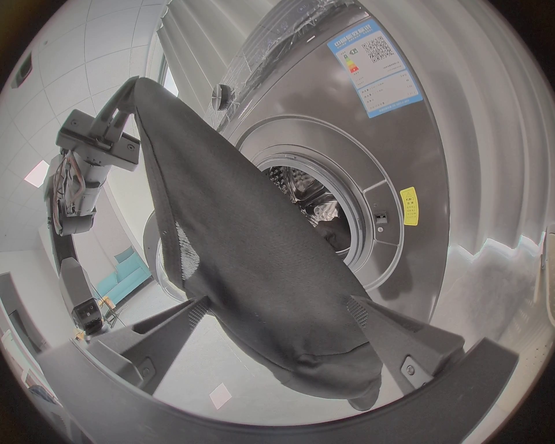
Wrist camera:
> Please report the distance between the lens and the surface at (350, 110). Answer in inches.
5.7in
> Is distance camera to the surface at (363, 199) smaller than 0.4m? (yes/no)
Yes
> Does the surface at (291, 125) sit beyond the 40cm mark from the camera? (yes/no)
No
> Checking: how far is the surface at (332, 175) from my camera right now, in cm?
21.8cm
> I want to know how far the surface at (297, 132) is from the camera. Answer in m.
0.214m
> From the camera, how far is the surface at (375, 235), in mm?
220mm
